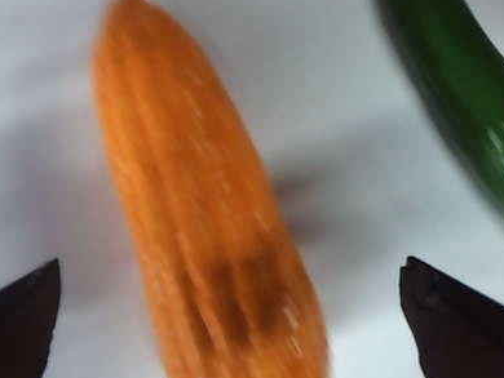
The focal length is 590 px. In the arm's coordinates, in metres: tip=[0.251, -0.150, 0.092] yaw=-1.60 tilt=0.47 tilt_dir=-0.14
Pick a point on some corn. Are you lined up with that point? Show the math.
Corn: at (204, 239)
Spot straight below the gripper: (227, 272)
Gap right in the picture ≈ -0.005 m
Gap up in the picture ≈ 0.008 m
Picture right, in the arm's axes = (cos(yaw), sin(yaw)) = (cos(-1.60), sin(-1.60)) = (-0.029, -1.000)
Picture up, in the arm's axes = (-sin(yaw), cos(yaw)) = (1.000, -0.029)
Move = gap right · picture right + gap up · picture up = -0.005 · (-0.029, -1.000) + 0.008 · (1.000, -0.029) = (0.008, 0.005) m
New position = tip + move = (0.251, -0.150) + (0.008, 0.005) = (0.259, -0.145) m
Length of the move = √(0.008² + 0.005²) = 0.009 m
Lined up (within 0.02 m)? 0.009 < 0.02, so yes
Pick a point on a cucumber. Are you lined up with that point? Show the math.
Cucumber: at (481, 94)
Spot straight below the gripper: (227, 272)
Gap right in the picture ≈ 0.080 m
Gap up in the picture ≈ 0.051 m
Picture right, in the arm's axes = (cos(yaw), sin(yaw)) = (cos(-1.60), sin(-1.60)) = (-0.029, -1.000)
Picture up, in the arm's axes = (-sin(yaw), cos(yaw)) = (1.000, -0.029)
Move = gap right · picture right + gap up · picture up = 0.080 · (-0.029, -1.000) + 0.051 · (1.000, -0.029) = (0.049, -0.081) m
New position = tip + move = (0.251, -0.150) + (0.049, -0.081) = (0.300, -0.231) m
Length of the move = √(0.049² + (-0.081)²) = 0.095 m
Lined up (within 0.02 m)? 0.095 ≥ 0.02, so no
